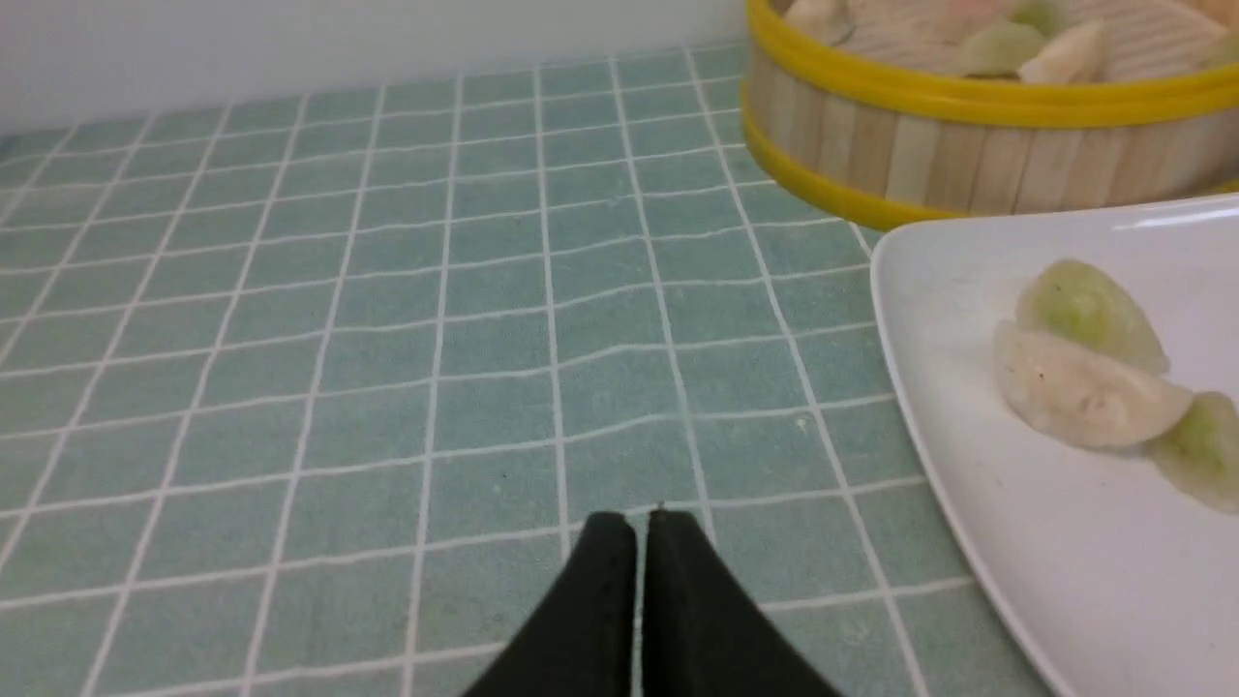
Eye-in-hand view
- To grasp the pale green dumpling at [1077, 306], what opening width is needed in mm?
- 25 millimeters
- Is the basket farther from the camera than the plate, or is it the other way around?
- The basket
